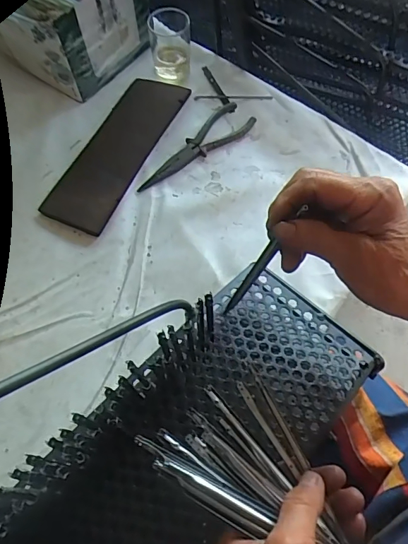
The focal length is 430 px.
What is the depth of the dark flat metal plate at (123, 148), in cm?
56.4
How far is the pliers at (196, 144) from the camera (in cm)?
56.9
